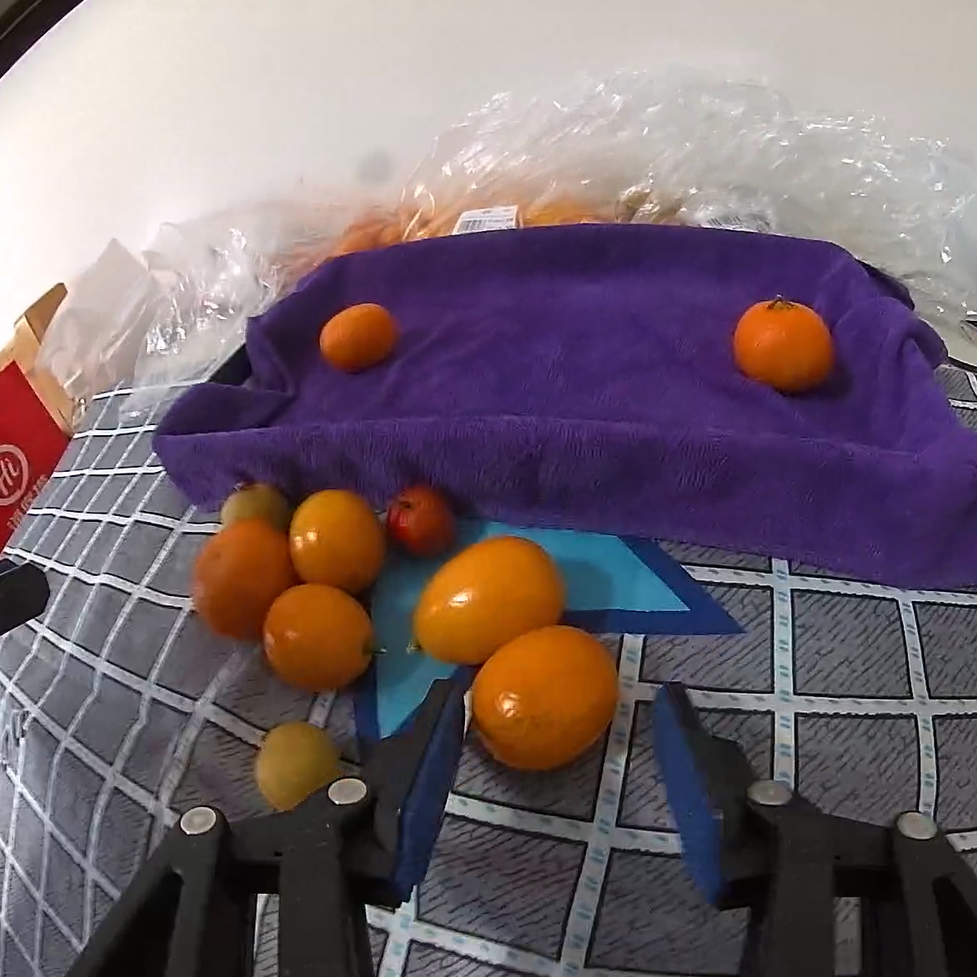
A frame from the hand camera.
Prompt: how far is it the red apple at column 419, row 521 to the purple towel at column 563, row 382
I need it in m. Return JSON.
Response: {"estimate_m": 0.094}

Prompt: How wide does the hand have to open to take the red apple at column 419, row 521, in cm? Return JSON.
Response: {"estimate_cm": 2.2}

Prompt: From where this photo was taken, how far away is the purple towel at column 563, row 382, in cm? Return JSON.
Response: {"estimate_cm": 20.9}

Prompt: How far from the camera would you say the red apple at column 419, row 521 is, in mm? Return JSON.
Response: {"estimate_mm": 157}

